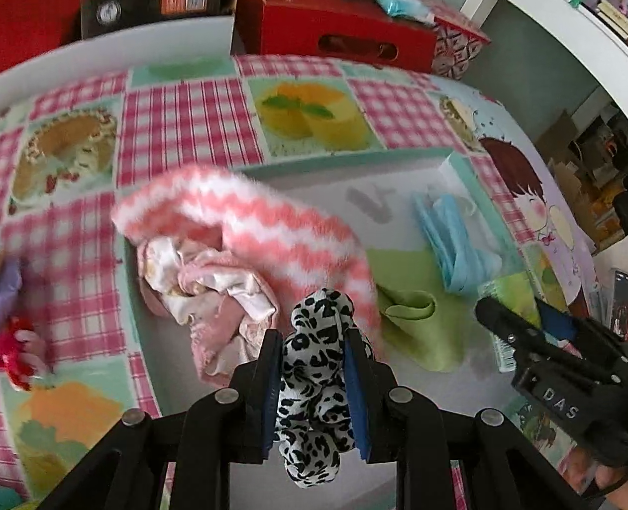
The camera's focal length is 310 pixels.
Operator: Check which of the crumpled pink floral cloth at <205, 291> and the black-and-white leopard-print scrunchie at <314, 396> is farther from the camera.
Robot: The crumpled pink floral cloth.
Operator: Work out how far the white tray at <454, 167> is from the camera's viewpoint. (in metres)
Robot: 0.278 metres.
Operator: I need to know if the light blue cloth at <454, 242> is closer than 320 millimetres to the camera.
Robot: Yes.
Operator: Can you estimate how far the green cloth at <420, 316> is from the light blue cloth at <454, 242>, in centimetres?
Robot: 9.2 centimetres.
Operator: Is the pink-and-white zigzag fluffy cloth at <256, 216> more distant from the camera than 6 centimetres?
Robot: Yes.
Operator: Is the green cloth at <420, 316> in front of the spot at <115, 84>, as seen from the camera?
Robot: Yes.
